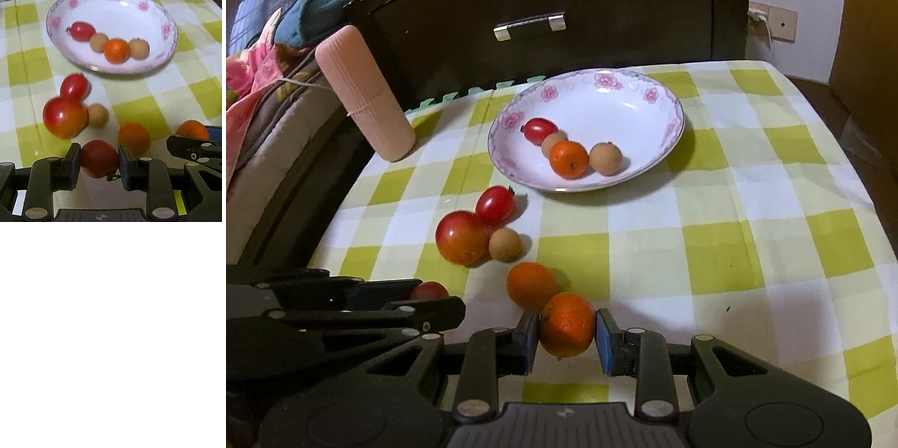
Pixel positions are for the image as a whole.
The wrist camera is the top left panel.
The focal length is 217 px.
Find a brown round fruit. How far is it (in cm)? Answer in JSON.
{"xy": [98, 115], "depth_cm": 22.2}
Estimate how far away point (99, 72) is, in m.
0.273
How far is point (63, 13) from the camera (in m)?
0.296
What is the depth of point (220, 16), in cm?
36.6
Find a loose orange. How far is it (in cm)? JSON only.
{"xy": [134, 137], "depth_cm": 20.5}
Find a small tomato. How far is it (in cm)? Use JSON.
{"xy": [74, 86], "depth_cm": 23.0}
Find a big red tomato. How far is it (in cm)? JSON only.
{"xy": [64, 117], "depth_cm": 19.5}
